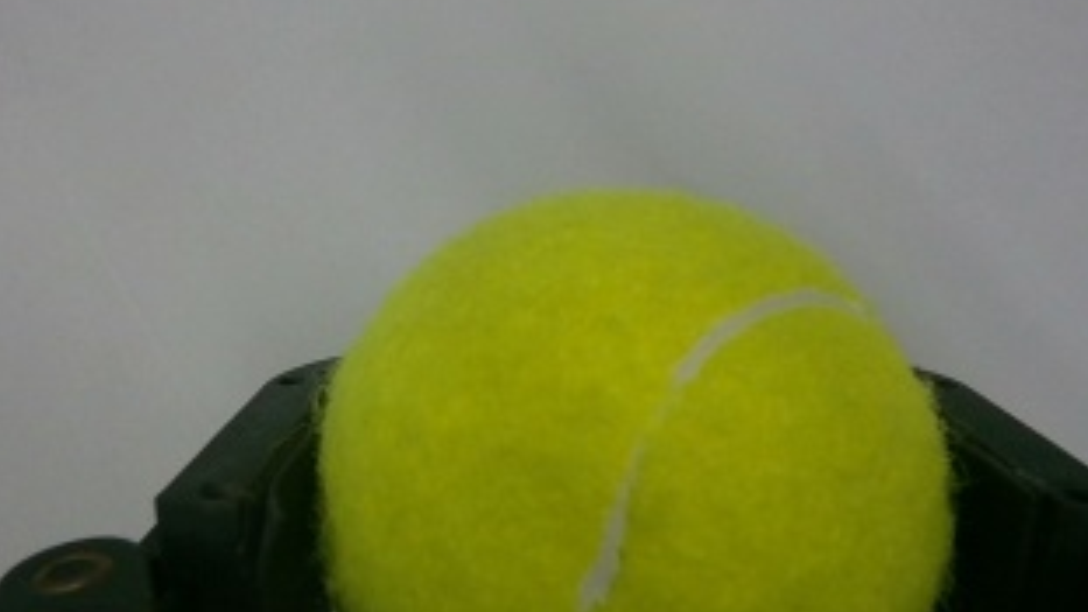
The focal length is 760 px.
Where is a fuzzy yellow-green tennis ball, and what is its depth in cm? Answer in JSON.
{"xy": [634, 463], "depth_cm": 6.2}
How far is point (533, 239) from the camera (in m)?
0.072
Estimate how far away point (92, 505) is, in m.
0.133
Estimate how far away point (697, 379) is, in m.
0.063
